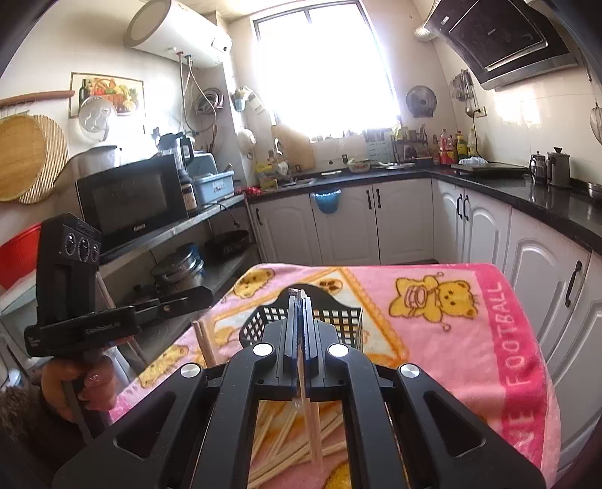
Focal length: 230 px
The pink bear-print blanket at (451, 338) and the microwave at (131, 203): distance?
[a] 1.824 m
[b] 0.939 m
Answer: b
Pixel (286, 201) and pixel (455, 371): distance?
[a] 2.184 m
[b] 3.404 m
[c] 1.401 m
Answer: c
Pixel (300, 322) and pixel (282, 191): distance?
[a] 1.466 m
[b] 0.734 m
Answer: a
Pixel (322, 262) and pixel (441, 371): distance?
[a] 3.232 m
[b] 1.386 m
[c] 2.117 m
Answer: b
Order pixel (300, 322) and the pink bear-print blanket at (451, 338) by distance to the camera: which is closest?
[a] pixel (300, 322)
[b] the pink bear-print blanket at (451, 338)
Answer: a
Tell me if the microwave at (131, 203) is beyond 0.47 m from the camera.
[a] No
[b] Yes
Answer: b
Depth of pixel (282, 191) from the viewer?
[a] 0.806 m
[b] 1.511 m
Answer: b
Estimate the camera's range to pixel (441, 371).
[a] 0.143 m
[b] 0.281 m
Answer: b
